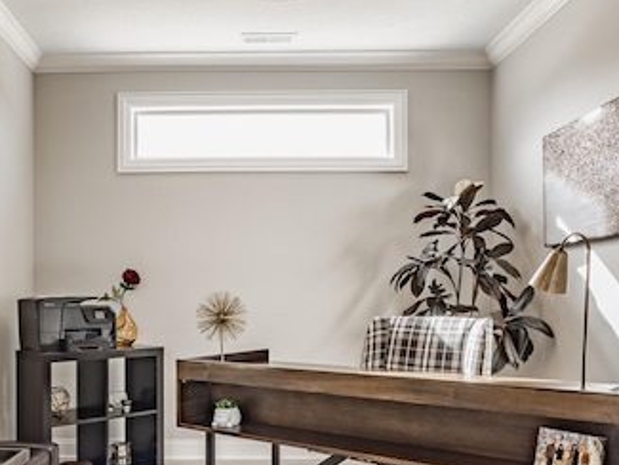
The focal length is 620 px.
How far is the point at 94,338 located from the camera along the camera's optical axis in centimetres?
367

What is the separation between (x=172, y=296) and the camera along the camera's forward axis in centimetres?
437

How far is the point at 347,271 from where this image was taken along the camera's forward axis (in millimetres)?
4544

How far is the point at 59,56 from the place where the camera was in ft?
14.4

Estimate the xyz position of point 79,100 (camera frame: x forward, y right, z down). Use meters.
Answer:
(4.44, -1.68, -0.96)

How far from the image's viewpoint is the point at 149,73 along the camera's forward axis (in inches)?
178

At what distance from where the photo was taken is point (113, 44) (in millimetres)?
4243

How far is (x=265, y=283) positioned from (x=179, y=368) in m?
1.82

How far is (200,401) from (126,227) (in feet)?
6.46

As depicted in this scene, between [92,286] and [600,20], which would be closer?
[600,20]

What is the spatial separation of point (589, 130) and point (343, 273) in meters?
1.79

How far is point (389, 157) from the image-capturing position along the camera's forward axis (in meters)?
4.67

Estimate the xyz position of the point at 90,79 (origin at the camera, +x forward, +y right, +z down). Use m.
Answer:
(4.47, -1.60, -1.11)

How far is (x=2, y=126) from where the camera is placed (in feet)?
12.3

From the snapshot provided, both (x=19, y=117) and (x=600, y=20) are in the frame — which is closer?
(x=600, y=20)

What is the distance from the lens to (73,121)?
4.42 m

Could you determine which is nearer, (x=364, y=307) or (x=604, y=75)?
(x=604, y=75)

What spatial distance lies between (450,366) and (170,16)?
104 inches

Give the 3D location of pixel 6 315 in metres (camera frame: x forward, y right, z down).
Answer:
(3.68, -1.91, 0.52)

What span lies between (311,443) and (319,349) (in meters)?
2.04

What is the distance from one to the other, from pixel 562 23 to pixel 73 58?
3134 mm
